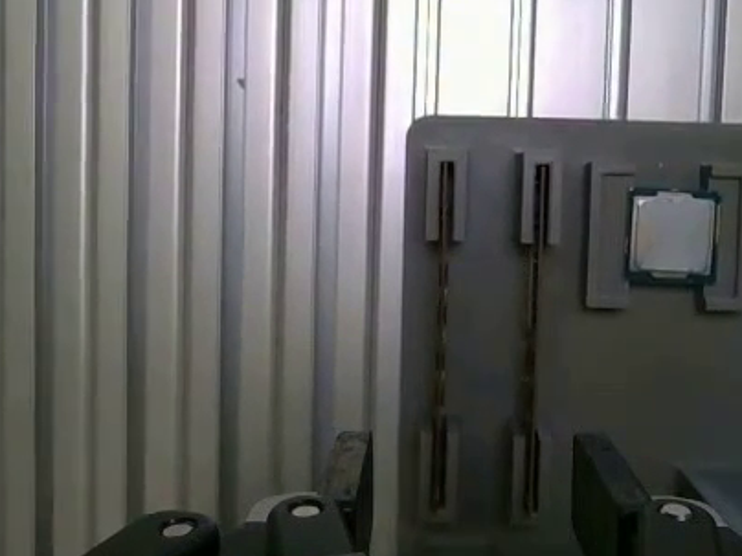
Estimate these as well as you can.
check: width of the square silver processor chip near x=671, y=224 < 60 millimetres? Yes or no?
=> yes
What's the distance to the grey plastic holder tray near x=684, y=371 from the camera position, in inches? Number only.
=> 11.7
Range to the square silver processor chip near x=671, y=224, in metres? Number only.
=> 0.281
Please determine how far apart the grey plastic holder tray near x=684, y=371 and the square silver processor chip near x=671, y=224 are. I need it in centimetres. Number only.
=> 6.3
